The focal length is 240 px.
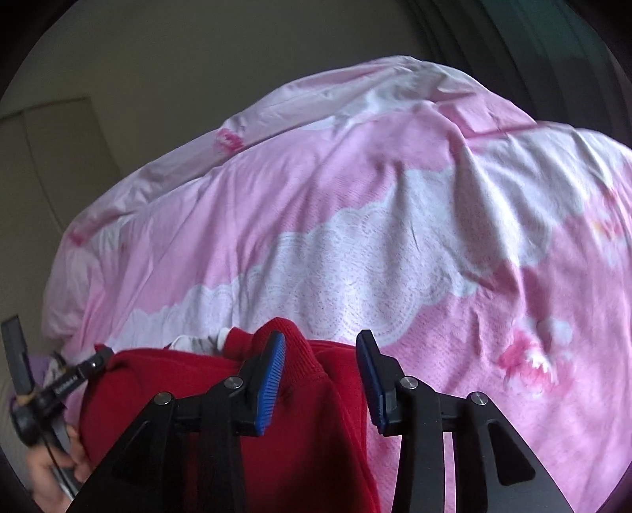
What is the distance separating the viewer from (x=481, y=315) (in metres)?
0.149

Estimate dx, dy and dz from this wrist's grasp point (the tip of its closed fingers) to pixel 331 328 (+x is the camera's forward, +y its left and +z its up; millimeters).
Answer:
(79, -9, -14)

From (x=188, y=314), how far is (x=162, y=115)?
188.8 centimetres

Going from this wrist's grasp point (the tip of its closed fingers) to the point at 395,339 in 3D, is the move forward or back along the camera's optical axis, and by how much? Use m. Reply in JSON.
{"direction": "forward", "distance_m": 0.048}

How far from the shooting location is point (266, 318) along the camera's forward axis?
0.236 metres

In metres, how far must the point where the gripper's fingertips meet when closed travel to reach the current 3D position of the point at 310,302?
0.092

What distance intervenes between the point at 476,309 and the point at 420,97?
0.438 metres

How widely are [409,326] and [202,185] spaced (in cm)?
43.7

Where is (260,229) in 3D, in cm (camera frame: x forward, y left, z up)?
(29.9, 7.5, 5.1)

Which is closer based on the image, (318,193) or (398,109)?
(318,193)

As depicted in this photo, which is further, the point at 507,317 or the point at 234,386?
the point at 507,317

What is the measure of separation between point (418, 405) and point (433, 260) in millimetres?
150

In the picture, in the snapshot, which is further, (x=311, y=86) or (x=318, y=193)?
(x=311, y=86)

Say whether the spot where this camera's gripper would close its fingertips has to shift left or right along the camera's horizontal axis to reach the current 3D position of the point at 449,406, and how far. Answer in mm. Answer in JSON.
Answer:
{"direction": "right", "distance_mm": 41}

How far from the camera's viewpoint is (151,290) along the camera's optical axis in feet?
1.065

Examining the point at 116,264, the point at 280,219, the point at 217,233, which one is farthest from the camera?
the point at 116,264

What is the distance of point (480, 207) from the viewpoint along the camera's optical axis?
172mm

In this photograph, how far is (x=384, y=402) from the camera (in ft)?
0.223

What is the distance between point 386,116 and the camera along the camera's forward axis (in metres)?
0.358

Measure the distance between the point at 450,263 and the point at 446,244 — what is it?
0.73 inches

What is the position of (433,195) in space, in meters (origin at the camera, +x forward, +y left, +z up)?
(0.204, -0.107, 0.070)

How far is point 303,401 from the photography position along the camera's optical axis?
11.8cm

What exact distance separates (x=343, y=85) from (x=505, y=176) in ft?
1.302

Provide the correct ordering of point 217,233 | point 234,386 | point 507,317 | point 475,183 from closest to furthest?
point 234,386
point 507,317
point 475,183
point 217,233

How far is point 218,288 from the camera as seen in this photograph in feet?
0.944

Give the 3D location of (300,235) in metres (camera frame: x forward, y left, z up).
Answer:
(0.251, 0.020, 0.036)

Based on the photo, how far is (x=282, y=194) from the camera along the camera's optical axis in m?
0.315
